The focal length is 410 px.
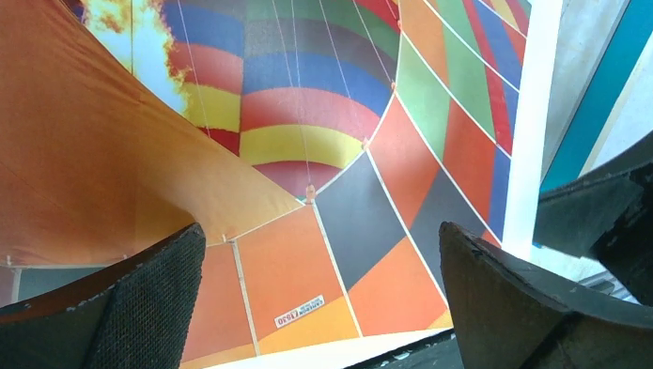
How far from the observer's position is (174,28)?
118 millimetres

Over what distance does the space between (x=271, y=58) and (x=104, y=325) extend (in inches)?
3.77

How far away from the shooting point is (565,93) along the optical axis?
26.5 cm

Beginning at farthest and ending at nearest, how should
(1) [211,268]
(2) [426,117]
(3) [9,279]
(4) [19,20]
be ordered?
(2) [426,117]
(1) [211,268]
(3) [9,279]
(4) [19,20]

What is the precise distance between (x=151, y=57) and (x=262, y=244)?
84 millimetres

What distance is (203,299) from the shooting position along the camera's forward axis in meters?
0.165

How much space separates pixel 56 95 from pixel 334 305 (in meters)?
0.149

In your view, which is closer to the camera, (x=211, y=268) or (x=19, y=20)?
(x=19, y=20)

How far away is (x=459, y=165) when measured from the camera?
204mm

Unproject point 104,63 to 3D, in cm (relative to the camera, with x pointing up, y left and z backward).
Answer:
(3.4, 6.2, -11.2)

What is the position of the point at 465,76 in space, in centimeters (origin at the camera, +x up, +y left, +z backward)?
(4.9, -6.3, -18.4)

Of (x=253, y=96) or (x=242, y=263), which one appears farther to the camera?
(x=242, y=263)

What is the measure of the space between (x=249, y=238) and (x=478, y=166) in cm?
12.1

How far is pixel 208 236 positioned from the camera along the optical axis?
0.504 ft

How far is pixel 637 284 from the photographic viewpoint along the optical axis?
217 mm

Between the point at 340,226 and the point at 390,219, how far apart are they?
28 millimetres

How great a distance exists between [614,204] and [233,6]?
8.36 inches

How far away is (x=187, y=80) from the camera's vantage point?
126mm

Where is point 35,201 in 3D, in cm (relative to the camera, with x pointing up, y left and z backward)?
(-0.5, 8.5, -11.6)

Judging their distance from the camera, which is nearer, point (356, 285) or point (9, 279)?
point (9, 279)

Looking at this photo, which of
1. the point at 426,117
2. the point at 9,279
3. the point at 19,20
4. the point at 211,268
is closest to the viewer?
the point at 19,20

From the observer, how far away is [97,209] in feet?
0.418

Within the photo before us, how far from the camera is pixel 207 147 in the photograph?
5.48 inches
